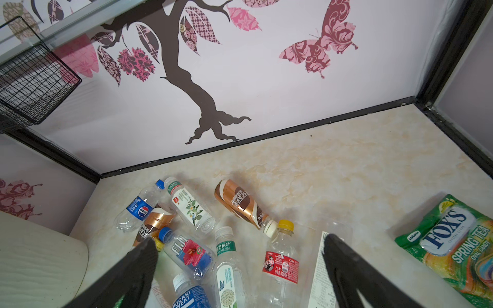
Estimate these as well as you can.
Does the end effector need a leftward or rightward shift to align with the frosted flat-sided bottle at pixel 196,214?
Left
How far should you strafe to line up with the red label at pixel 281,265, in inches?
Right: 2.9 in
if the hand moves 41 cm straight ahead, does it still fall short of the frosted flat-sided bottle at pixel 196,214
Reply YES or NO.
NO
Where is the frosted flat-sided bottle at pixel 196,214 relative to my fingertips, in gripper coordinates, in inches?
Left: 3.9 in, down: 9.0 in, forward: 9.2 in
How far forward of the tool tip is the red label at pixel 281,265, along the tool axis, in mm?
Approximately 115 mm
